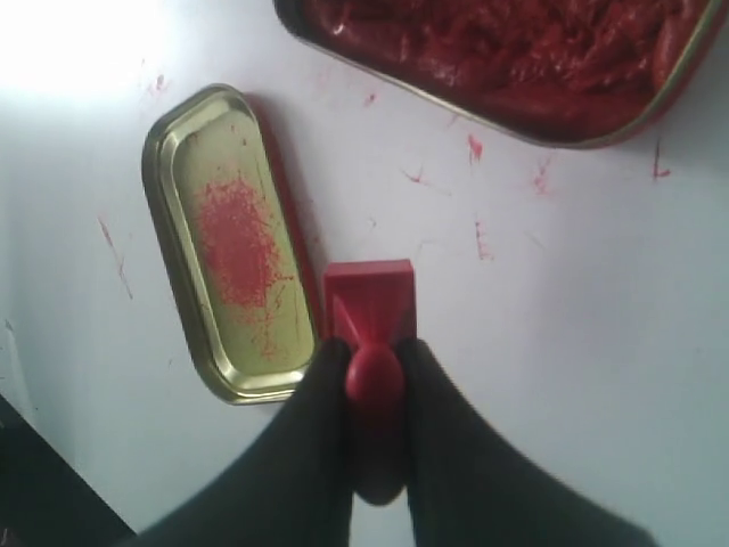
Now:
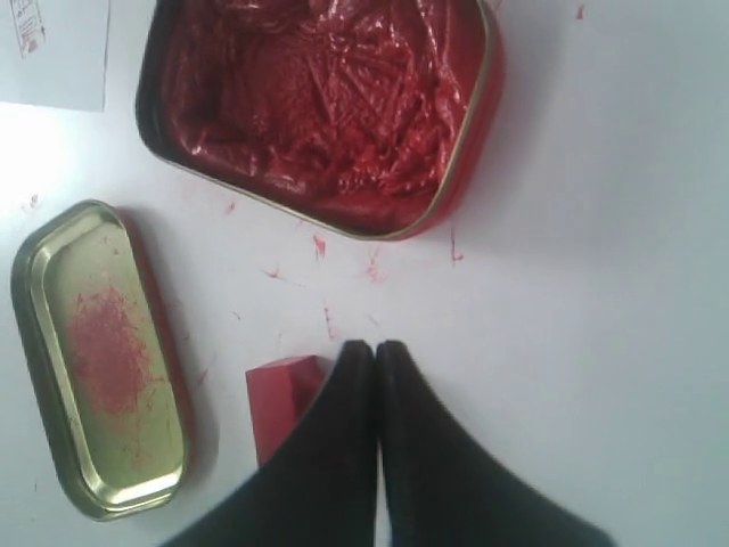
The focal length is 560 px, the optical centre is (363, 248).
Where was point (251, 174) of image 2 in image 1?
[401, 60]
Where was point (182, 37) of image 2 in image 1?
out of view
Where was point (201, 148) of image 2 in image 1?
[343, 27]
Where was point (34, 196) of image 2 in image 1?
[160, 77]
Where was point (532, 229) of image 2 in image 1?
out of view
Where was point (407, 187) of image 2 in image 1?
[605, 81]
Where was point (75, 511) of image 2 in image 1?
[208, 391]
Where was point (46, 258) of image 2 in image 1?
[174, 144]
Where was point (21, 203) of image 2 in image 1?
[147, 84]
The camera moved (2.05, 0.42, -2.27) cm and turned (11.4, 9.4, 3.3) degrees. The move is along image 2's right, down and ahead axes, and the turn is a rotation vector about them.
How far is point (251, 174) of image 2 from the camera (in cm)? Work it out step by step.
In image 1: (401, 60)
Lens distortion: small
With the camera's turn undone = (401, 60) rotated by (-11.4, -9.4, -3.3) degrees = (302, 178)
Disparity in x = 302 - 251 = 51 px
Pixels from centre = 302 - 363 = -61 px
Depth = (focal length × move right - pixels from centre × move ahead) / disparity = (560 × 2.05 - (-61) × (-2.27)) / 51 = (1148 - 138.47) / 51 = 1009.53 / 51 = 19.8 cm
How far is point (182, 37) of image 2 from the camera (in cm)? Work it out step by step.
In image 1: out of view, so can't triangulate
Depth ≈ 20.5 cm
